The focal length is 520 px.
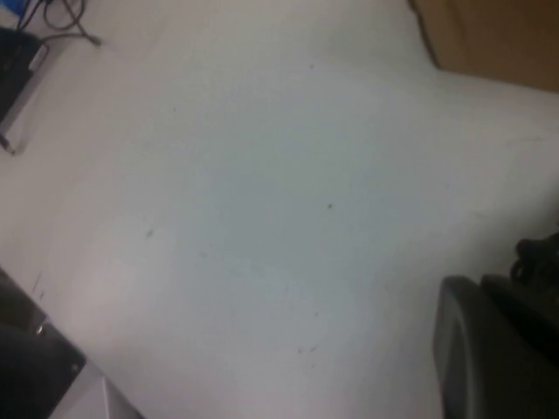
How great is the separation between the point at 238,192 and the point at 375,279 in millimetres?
171

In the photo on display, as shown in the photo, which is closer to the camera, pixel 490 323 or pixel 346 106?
pixel 490 323

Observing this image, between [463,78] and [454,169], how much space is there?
9.2cm

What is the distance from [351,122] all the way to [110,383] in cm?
33.3

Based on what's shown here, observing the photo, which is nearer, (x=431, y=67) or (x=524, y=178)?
(x=524, y=178)

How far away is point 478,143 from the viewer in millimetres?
430

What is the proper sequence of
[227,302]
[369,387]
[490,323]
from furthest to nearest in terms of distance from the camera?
[227,302] → [369,387] → [490,323]

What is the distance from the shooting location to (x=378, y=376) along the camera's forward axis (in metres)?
0.38

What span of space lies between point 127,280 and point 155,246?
1.74 inches

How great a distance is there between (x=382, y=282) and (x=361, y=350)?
55 mm

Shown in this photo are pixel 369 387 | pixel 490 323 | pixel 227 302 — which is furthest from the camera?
pixel 227 302

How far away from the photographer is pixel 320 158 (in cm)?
49.4

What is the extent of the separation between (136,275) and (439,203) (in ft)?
0.98

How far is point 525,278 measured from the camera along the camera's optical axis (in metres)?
0.37

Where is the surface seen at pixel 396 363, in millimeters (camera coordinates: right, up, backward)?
(90, -107, -381)

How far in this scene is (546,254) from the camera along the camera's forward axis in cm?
36.5

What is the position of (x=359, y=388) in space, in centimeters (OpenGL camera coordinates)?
(6.4, -12.6, -38.5)

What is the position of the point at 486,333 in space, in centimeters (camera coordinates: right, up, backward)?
(3.7, -2.0, -9.1)

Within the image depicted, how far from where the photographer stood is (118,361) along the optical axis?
0.49 metres

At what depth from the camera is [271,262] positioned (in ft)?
1.53

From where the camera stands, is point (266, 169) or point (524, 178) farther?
point (266, 169)

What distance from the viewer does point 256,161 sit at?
0.53m

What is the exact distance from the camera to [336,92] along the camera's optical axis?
0.52 metres
